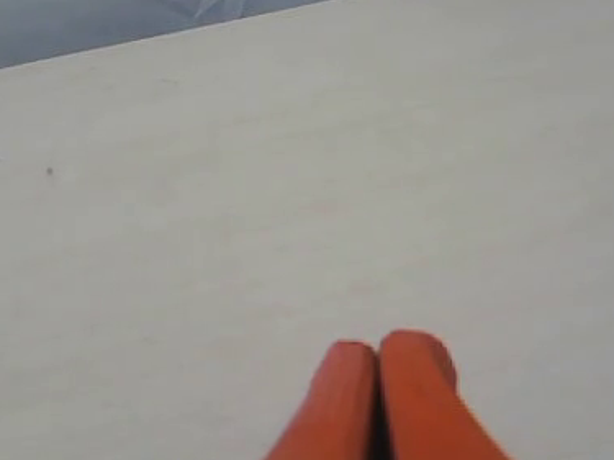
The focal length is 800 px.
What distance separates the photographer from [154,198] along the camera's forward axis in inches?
18.98

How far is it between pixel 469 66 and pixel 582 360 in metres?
0.275

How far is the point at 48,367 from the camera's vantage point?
38.6 cm

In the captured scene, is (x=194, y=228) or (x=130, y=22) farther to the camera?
(x=130, y=22)

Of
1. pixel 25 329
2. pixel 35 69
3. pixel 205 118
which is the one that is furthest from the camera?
pixel 35 69

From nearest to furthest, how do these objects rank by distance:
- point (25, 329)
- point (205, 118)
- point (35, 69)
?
point (25, 329), point (205, 118), point (35, 69)

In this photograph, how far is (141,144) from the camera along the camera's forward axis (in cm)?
53.4

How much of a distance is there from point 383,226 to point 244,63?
23.3 centimetres

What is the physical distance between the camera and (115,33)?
70.1 centimetres

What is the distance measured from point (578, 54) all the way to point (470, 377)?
0.979 ft

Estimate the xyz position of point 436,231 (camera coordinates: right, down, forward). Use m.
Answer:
(0.068, 0.001, 0.419)

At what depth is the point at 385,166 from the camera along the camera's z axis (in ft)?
1.554

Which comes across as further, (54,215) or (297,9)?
(297,9)

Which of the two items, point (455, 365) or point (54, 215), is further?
point (54, 215)

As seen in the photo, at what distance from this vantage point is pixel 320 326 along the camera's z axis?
1.242ft

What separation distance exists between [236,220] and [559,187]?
0.587 feet

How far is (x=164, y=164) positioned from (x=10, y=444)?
8.12 inches

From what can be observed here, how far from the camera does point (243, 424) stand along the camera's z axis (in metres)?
0.342

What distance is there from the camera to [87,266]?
441 mm

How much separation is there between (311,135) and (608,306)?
0.226 meters

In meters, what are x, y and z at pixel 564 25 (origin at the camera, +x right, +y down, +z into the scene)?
(0.191, -0.152, 0.580)

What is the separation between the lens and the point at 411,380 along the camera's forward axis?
0.102 meters

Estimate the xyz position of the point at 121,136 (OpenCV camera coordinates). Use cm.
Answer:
(-12.2, -6.2, 54.7)
